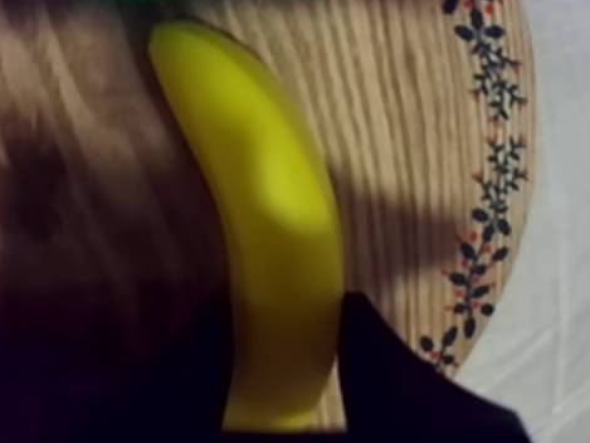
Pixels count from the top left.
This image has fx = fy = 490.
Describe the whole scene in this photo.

A smooth, curved yellow banana lies on a wood-grain surface with a rounded edge decorated with dark leaves and red berries. Dark gripper fingers reach in from the bottom of the view, and a pale white surface shows on the right. The picture is slightly blurry, with shadows over the left side.

What is the distance between the camera and point 105,227?

0.133 m.

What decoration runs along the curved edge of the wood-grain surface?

Dark leafy sprigs with red berries

What's the depth to point 586,136?

0.181 m.

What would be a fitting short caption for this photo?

Gripper reaching for a yellow banana

Does the banana at pixel 271,222 appear closer to the camera than point 545,161 in this picture? Write 1 for yes and 0 for no.

1

